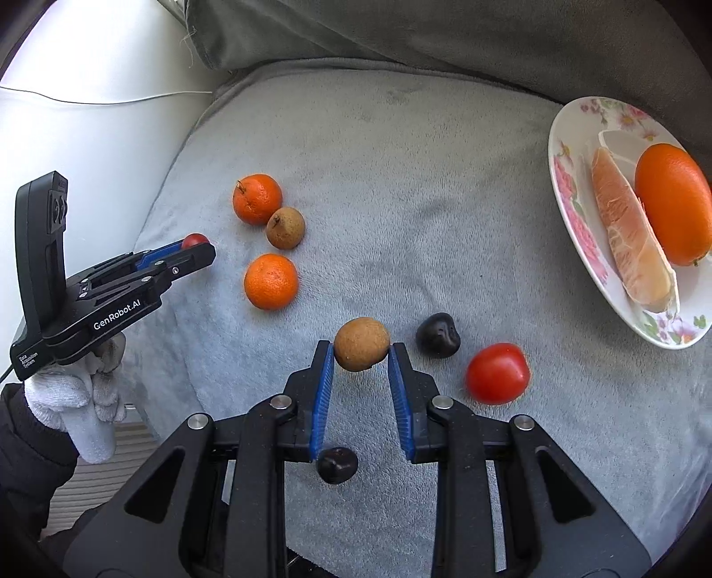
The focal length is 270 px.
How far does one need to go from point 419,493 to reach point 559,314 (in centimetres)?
13.1

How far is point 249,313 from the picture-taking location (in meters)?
0.19

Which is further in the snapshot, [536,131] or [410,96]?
[410,96]

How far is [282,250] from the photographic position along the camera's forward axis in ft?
0.64

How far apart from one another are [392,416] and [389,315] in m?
0.06

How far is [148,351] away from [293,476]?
0.20 metres

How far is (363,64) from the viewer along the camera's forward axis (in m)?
0.22

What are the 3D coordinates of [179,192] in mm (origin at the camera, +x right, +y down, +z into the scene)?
(-219, -108, 271)

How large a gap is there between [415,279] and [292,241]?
0.279 feet

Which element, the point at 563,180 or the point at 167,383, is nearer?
the point at 563,180

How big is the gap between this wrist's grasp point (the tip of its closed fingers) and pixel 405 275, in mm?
57

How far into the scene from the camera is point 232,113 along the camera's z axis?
0.27 meters

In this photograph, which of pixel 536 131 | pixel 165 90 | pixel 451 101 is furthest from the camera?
pixel 165 90

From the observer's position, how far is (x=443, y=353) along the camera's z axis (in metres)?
0.13

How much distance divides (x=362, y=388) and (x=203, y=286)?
0.530 feet

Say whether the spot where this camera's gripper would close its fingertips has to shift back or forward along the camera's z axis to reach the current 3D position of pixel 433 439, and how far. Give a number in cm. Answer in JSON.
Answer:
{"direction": "back", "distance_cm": 6.5}

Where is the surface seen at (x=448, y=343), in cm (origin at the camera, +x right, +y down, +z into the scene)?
(4.5, 3.1, 13.0)

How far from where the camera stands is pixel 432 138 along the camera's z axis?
175mm

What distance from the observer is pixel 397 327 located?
155mm

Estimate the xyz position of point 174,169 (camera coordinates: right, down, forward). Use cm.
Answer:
(-25.4, -15.4, 29.3)

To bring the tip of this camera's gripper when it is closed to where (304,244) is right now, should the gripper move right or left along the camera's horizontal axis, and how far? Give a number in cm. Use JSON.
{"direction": "left", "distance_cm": 3.9}

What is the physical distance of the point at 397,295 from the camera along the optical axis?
6.28 inches

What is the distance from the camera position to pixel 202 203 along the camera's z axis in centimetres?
24.5

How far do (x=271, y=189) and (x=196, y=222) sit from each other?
0.369 feet

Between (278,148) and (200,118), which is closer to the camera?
(278,148)

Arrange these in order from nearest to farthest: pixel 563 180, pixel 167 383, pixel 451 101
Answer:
1. pixel 563 180
2. pixel 451 101
3. pixel 167 383

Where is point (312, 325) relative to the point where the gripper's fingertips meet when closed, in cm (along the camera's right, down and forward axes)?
(-3.0, -0.8, 4.3)
